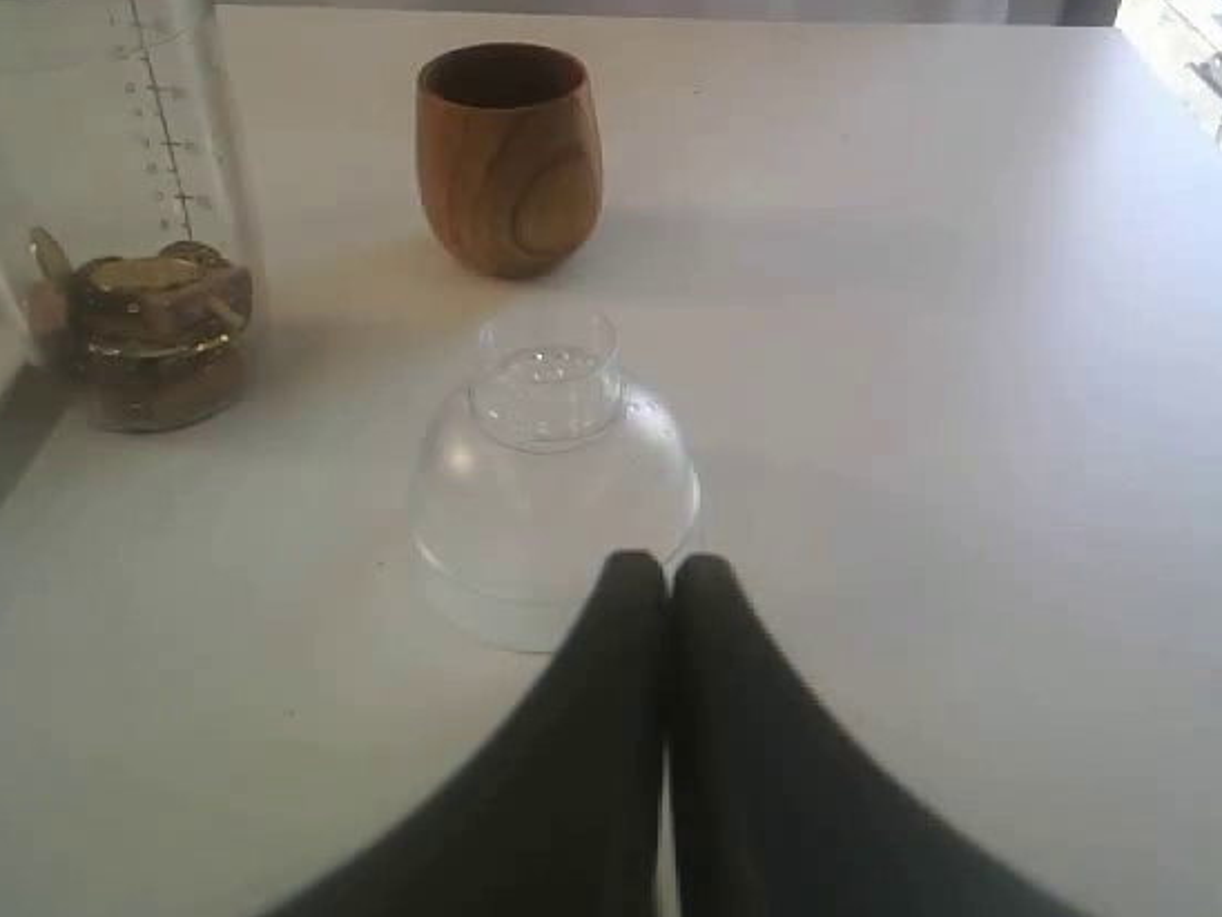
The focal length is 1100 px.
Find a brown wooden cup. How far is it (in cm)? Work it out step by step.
Location: (509, 155)
Edge pixels: (508, 43), (508, 280)
Apparent size = 280 - 43 = 237 px
True size ≈ 9.3 cm
Depth = focal length * true size / apparent size = 1100 * 9.3 / 237 = 43.2 cm
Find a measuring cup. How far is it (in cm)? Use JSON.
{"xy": [112, 130], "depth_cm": 31.0}
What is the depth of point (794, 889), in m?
0.06
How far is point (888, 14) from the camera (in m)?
0.76
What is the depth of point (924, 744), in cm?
27.8
